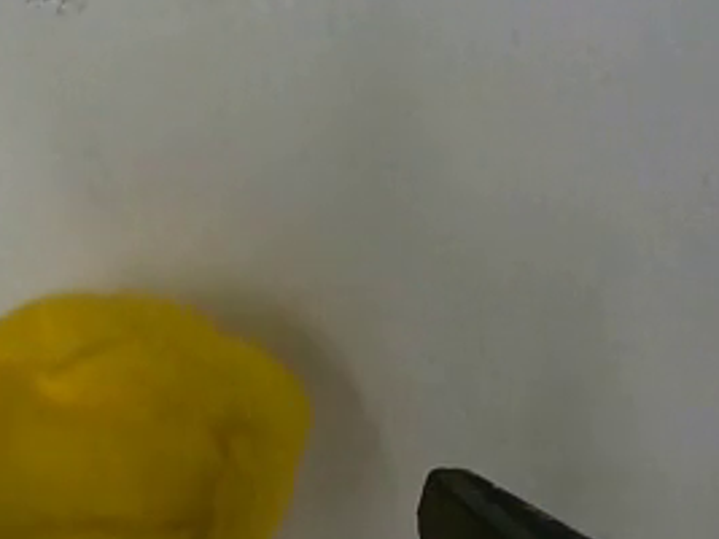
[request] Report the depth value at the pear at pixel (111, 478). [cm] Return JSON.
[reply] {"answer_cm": 15.0}
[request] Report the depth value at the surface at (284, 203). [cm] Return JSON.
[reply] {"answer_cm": 18.4}
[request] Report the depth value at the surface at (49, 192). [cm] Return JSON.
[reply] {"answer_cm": 19.2}
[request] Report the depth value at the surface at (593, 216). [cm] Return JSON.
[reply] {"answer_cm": 17.5}
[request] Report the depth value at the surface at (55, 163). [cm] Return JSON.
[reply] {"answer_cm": 18.9}
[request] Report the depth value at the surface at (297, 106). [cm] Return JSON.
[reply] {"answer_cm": 17.8}
